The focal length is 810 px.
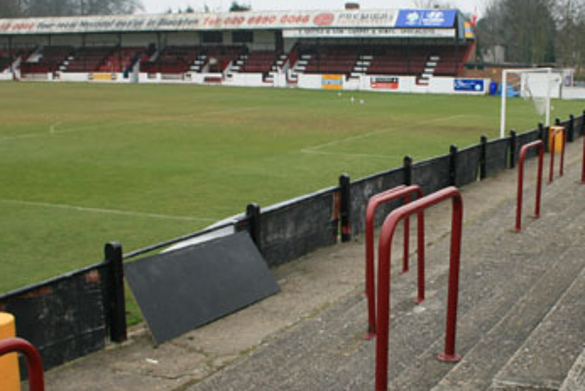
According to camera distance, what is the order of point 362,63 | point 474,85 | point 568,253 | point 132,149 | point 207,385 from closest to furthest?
point 207,385
point 568,253
point 132,149
point 474,85
point 362,63

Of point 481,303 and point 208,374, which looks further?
point 481,303

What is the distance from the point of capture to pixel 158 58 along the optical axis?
73266 millimetres

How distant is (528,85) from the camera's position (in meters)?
24.7

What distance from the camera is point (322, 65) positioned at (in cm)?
6567

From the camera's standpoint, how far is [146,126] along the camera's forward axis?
95.2 feet

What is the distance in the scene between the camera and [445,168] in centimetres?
1406

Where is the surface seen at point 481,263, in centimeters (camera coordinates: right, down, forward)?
(223, 80, 936)

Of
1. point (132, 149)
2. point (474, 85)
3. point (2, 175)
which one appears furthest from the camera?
point (474, 85)

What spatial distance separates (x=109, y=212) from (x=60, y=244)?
2.33 meters

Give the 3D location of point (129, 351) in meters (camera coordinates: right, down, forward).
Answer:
(-1.41, 1.36, 7.13)

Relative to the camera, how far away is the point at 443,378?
592cm

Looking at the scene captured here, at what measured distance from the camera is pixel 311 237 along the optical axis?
10264 millimetres

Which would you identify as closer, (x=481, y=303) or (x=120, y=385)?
(x=120, y=385)

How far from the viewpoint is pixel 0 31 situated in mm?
77582

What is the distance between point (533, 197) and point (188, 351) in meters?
8.46

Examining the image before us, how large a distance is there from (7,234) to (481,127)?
20.7 meters

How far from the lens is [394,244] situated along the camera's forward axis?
1088 cm

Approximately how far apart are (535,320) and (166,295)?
3.41 m

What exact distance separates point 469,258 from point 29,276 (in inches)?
205

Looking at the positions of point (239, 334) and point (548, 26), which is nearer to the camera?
point (239, 334)

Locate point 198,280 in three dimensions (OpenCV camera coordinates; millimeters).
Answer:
(-899, 818, 7869)

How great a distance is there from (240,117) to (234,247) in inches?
977
